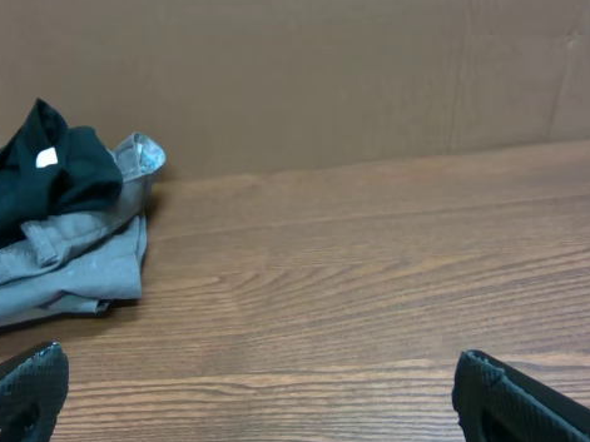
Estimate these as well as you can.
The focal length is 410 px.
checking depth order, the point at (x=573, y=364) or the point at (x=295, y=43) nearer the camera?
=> The point at (x=573, y=364)
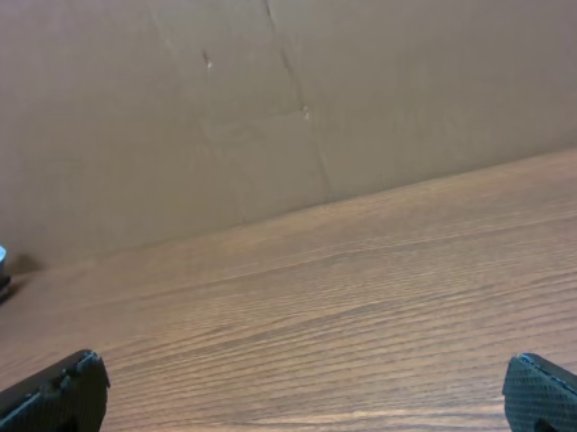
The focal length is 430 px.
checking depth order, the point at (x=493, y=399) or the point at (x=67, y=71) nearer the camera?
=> The point at (x=493, y=399)
